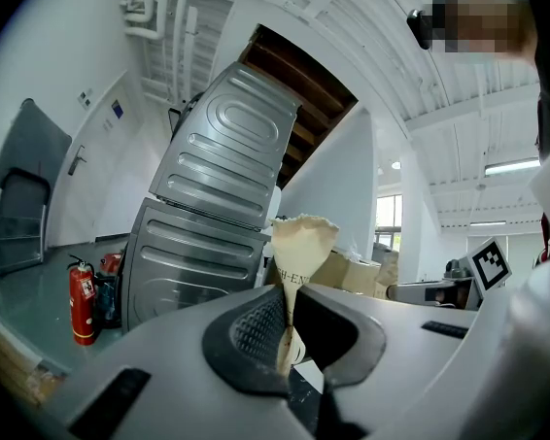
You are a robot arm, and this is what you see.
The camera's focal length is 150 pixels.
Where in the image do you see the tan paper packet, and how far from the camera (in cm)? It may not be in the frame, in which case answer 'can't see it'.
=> 302,245, 9.9 cm
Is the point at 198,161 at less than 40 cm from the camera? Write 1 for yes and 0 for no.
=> 0
